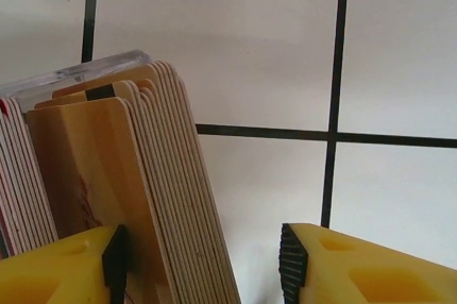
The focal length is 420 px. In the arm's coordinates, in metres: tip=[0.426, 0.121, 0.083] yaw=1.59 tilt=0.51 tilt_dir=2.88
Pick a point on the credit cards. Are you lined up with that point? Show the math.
Credit cards: pixel (142, 184)
Spot straight below the gripper: (204, 247)
Gap right in the picture ≈ -0.013 m
Gap up in the picture ≈ 0.016 m
Picture right, in the arm's axes = (cos(yaw), sin(yaw)) = (cos(1.59), sin(1.59)) = (-0.019, 1.000)
Picture up, in the arm's axes = (-sin(yaw), cos(yaw)) = (-1.000, -0.019)
Move = gap right · picture right + gap up · picture up = -0.013 · (-0.019, 1.000) + 0.016 · (-1.000, -0.019) = (-0.016, -0.013) m
Target = tip + move = (0.426, 0.121) + (-0.016, -0.013) = (0.410, 0.108) m
Length of the move = √((-0.016)² + (-0.013)²) = 0.021 m
Lined up (within 0.02 m)? 0.021 ≥ 0.02, so no
